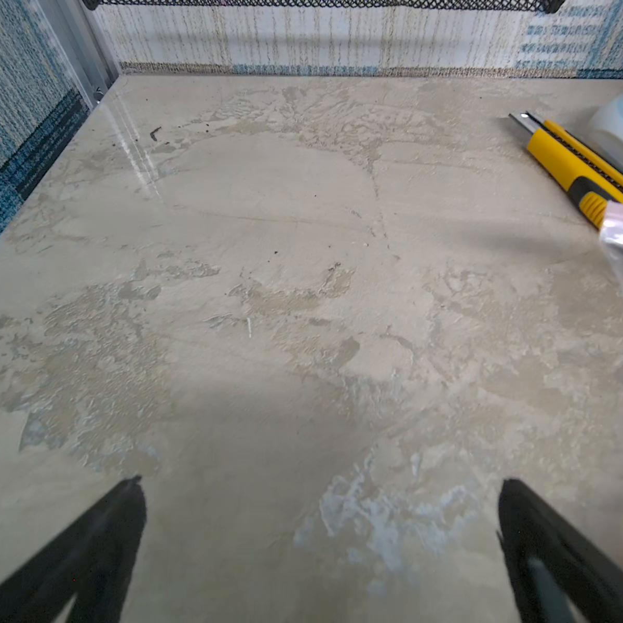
How much approach distance remains between the fingertips and the yellow utility knife near (594, 185)?
17.3 cm.
To point the jaws dead-on at the yellow utility knife near (594, 185), how much should they move horizontally and vertically in the gripper frame?
Right: 18.0 cm, then up: 5.0 cm.
